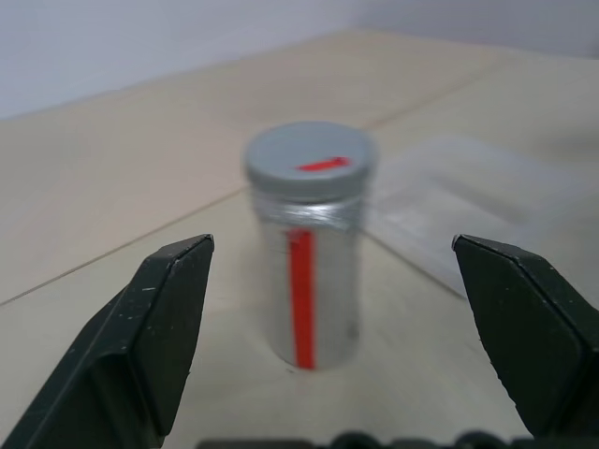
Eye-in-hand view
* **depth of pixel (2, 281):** 25.4cm
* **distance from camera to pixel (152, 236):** 28.5cm
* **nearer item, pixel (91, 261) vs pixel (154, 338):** pixel (154, 338)
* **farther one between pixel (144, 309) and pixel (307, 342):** pixel (307, 342)
